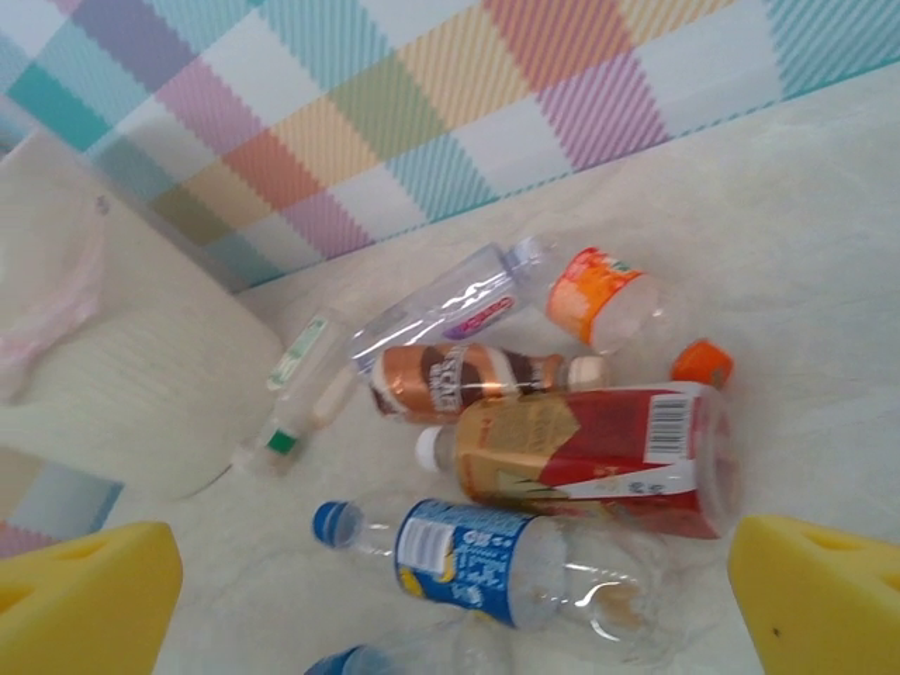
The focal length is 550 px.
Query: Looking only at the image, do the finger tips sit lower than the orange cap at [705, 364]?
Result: yes
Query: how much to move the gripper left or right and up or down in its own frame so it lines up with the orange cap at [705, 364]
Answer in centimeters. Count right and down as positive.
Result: (+13.9, +7.1)
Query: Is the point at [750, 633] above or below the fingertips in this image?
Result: below
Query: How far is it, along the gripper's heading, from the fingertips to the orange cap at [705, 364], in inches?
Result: 7.6
